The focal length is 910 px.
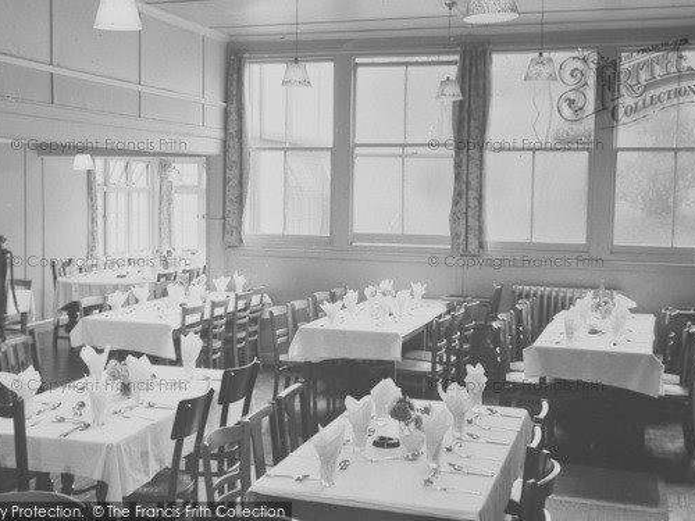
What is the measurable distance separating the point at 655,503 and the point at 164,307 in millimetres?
5212

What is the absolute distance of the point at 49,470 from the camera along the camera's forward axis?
4723 mm

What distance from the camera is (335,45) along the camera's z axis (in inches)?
442

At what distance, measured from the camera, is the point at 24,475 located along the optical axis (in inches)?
179

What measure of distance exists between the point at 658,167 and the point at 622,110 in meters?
0.77

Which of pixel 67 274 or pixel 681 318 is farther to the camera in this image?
pixel 67 274

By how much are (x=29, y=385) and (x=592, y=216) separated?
7257mm

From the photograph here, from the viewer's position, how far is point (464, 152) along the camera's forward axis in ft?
35.5

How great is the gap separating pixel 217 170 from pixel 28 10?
427 cm

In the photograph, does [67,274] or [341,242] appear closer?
[341,242]

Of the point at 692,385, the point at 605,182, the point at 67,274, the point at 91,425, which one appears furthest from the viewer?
the point at 67,274

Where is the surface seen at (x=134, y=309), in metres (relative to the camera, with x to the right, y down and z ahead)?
(-2.19, 0.50, 9.34)

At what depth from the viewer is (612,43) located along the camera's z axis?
10392 millimetres

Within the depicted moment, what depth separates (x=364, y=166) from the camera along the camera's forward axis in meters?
11.4

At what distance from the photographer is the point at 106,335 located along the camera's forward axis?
875 centimetres

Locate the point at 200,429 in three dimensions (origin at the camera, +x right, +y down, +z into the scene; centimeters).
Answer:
(-79, 91, 489)

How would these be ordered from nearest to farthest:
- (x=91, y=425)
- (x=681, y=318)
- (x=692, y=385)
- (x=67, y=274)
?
(x=91, y=425) < (x=692, y=385) < (x=681, y=318) < (x=67, y=274)

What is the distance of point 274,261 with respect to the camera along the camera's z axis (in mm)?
11618

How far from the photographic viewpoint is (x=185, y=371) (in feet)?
20.4

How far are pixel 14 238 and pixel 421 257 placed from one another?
5.93m

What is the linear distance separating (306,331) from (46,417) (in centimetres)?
369

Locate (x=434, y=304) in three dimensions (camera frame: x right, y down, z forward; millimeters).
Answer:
(969, 496, 10230)

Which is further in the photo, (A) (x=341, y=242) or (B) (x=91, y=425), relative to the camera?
(A) (x=341, y=242)
